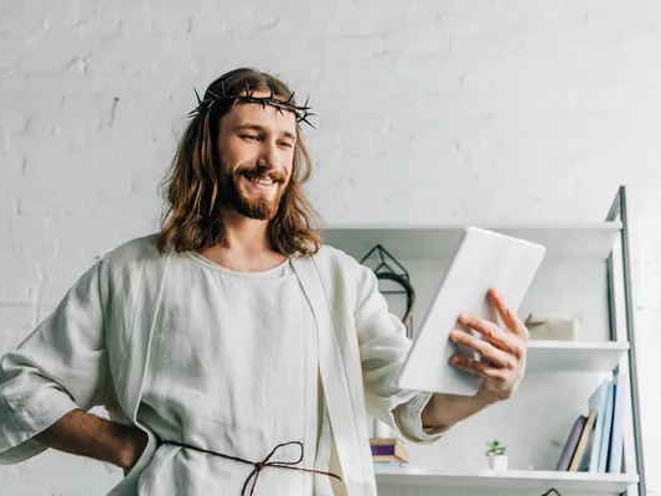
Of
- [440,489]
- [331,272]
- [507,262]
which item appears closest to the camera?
[507,262]

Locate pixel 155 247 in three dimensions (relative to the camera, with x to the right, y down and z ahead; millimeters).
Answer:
(-317, -1, 1924)

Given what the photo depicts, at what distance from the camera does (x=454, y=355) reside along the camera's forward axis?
1.64 meters

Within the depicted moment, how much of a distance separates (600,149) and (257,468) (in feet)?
5.95

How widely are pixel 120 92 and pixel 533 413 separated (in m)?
1.60

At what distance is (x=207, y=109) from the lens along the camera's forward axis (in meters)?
2.02

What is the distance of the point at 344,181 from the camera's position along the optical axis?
3170 millimetres

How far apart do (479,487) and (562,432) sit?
0.28m

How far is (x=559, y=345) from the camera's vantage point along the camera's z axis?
2.65 metres

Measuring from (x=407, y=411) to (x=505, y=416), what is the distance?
1.23m

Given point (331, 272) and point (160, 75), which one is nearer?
point (331, 272)

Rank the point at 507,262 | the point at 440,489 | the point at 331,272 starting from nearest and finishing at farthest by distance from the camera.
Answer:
the point at 507,262
the point at 331,272
the point at 440,489

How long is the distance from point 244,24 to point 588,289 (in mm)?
1347

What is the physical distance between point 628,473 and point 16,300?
1819 mm

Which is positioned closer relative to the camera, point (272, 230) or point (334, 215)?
point (272, 230)

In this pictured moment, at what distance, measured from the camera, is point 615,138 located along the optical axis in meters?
3.15

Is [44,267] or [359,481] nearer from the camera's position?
[359,481]

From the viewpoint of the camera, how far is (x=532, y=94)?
3199 millimetres

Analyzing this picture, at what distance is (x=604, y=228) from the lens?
275cm

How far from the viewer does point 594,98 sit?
10.4 ft

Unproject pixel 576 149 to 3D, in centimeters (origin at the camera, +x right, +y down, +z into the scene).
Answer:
(73, -29, 315)

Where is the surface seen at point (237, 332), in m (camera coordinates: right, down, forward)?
(-0.16, 0.15, 1.82)

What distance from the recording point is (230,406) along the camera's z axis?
5.74ft
